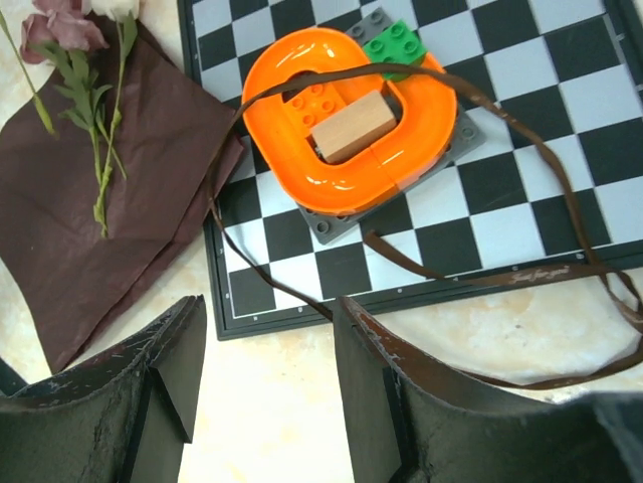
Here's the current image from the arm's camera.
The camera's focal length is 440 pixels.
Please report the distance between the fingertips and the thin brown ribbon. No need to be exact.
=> 20 centimetres
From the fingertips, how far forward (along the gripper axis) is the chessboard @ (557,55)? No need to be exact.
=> 19 centimetres
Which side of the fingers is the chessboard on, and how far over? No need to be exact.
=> 18 centimetres to the right
